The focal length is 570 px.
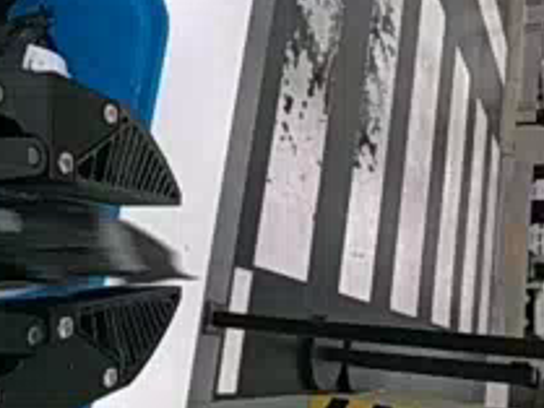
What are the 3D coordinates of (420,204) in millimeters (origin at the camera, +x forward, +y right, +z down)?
(3702, 997, -1)

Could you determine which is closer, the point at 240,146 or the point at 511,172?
the point at 240,146

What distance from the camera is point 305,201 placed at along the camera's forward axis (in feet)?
7.595

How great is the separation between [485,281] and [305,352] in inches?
162.74

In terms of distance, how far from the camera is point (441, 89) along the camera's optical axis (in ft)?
13.396

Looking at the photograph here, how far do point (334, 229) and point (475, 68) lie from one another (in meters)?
3.316

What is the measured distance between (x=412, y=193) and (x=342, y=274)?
115.1 cm

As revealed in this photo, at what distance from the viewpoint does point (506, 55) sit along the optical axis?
6.652m

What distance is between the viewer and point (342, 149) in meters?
2.615

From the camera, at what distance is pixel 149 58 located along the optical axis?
1.222 feet

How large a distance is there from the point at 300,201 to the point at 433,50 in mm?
2175

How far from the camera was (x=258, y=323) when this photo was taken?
168.7 cm

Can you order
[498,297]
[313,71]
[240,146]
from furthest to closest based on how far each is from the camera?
[498,297] > [313,71] > [240,146]

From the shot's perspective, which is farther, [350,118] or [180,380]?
[350,118]

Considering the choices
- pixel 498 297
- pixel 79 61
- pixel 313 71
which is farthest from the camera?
pixel 498 297

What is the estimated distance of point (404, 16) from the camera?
3.354 metres

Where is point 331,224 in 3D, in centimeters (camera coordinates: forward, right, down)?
(252.9, 27.4, 9.5)

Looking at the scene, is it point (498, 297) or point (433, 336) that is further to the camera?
point (498, 297)

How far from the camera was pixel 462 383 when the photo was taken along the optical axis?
16.445ft

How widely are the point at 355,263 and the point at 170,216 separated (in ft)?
7.628

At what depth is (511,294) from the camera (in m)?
6.635

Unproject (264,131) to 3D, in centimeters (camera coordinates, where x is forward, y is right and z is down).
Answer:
(204.2, -1.9, -25.5)

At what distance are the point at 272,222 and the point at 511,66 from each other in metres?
5.638
